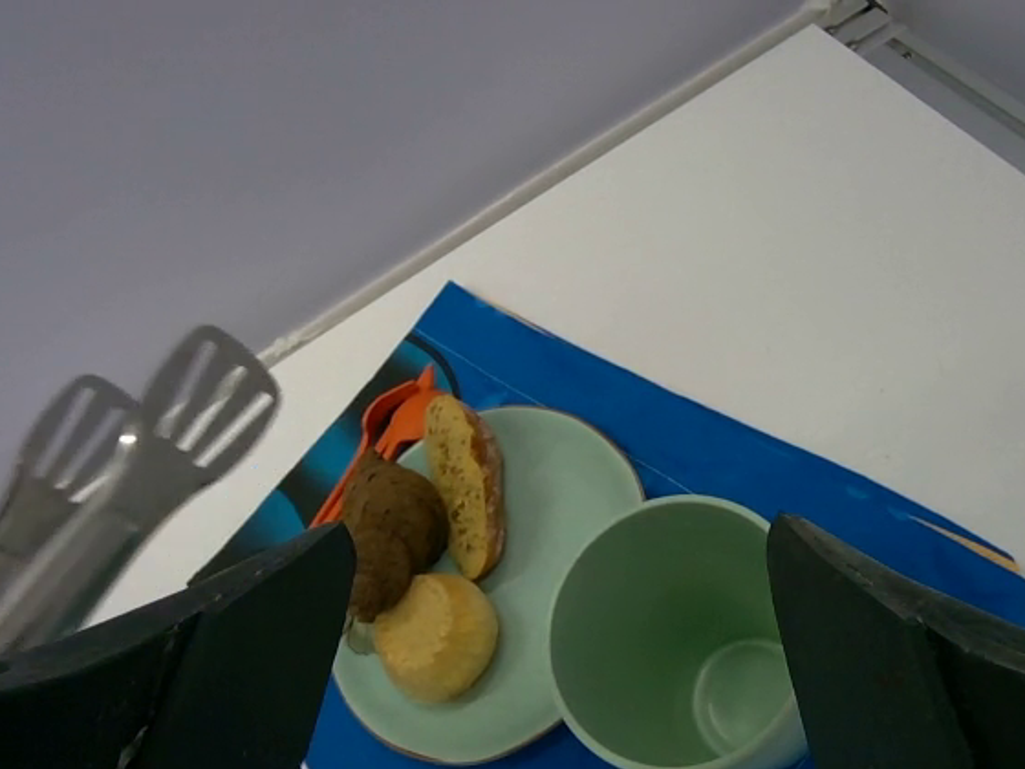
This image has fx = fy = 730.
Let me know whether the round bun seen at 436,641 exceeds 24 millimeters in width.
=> yes
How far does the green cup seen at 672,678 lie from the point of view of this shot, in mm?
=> ~309 millimeters
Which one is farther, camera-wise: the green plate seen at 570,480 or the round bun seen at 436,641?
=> the green plate
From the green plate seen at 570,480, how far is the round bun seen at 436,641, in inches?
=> ~4.4 inches
